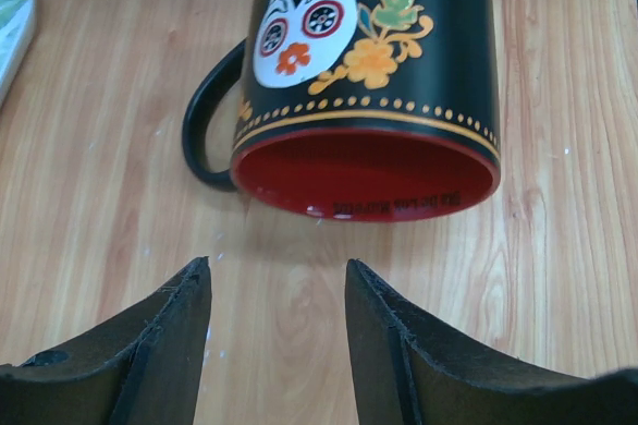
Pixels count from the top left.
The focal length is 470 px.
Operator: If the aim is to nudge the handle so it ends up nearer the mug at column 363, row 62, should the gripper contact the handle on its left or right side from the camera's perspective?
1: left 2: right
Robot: 1
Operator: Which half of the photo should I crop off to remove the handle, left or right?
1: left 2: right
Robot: 1
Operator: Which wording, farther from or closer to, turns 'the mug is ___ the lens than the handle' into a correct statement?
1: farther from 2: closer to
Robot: 2
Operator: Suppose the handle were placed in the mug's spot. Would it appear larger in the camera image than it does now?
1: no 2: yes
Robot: 2
